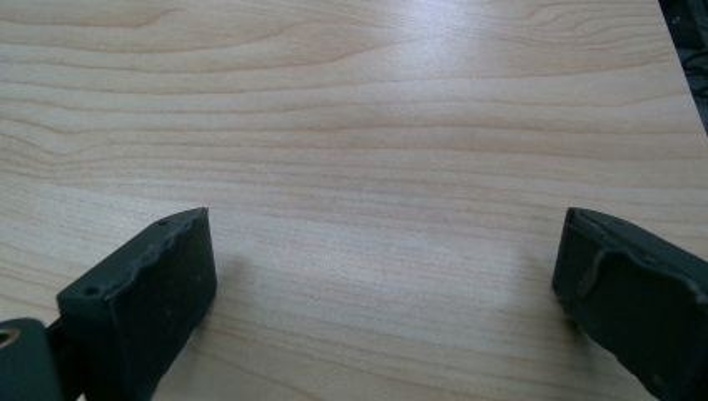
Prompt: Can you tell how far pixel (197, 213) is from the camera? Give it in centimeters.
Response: 8.3cm.

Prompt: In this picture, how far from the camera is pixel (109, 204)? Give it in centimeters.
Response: 10.9cm.

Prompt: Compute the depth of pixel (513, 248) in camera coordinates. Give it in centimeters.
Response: 10.6cm.

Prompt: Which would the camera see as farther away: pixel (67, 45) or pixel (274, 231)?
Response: Pixel (67, 45).

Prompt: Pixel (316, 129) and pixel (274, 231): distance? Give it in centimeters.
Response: 3.8cm.

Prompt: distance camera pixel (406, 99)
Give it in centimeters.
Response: 12.9cm.

